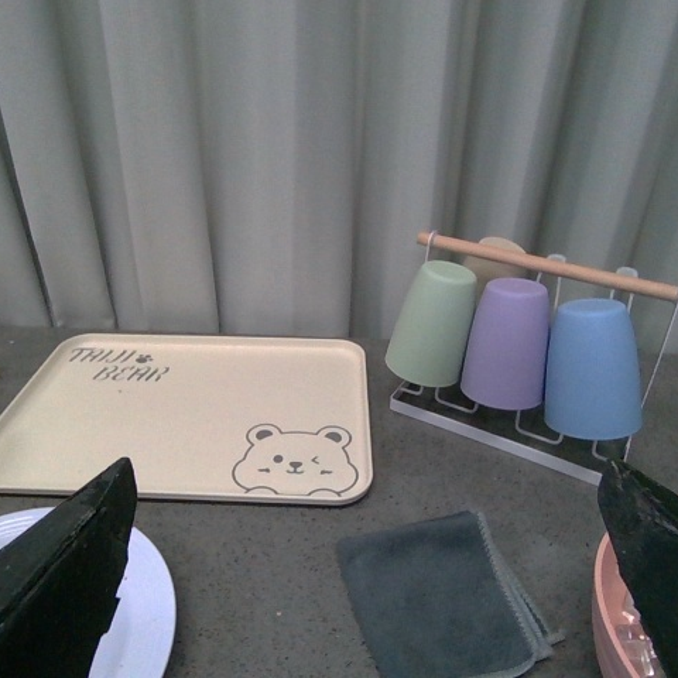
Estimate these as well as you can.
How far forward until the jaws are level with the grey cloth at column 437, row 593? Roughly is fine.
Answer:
About 0.18 m
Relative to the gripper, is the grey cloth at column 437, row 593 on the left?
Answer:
No
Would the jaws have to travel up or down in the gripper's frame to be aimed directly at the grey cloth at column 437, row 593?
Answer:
Down
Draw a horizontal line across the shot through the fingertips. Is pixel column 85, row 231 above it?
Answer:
Yes
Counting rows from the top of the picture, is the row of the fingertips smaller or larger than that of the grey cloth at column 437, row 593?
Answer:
Smaller
